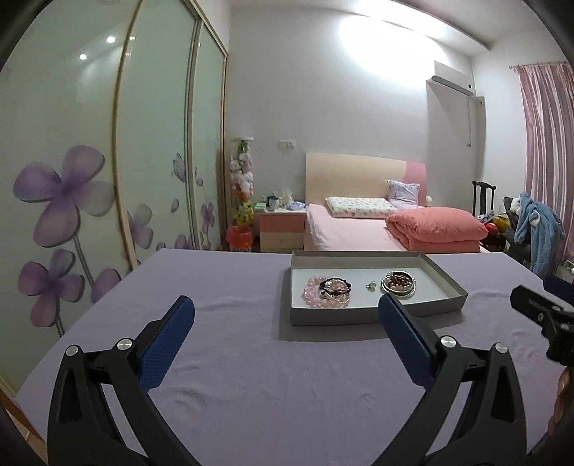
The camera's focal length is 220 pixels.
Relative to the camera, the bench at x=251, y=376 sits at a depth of 0.216 m.
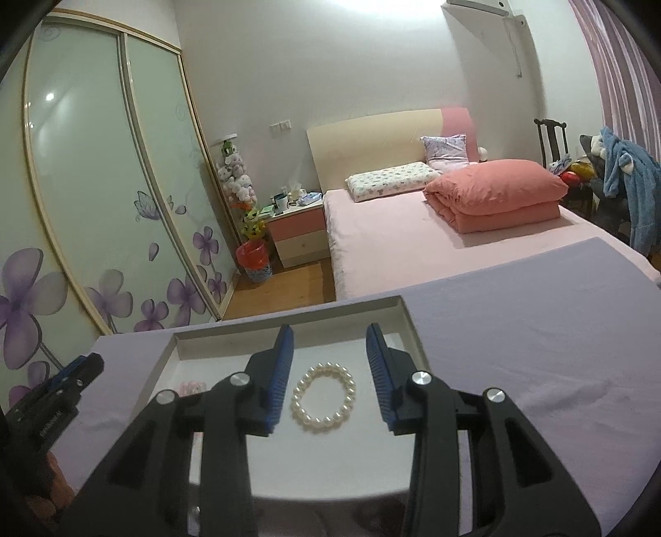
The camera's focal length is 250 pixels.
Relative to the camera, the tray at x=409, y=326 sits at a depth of 0.252 m.
